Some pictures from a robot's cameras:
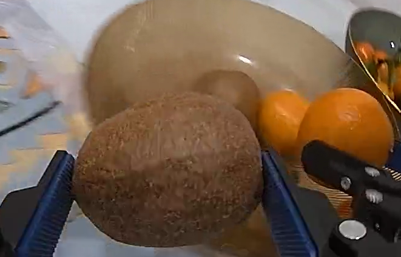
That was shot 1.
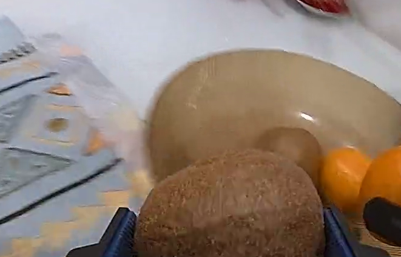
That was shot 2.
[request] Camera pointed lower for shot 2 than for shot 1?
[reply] no
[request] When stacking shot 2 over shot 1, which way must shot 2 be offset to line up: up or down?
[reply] up
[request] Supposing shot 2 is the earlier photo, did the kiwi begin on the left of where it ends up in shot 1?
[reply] no
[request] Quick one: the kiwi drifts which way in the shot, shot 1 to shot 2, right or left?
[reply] right
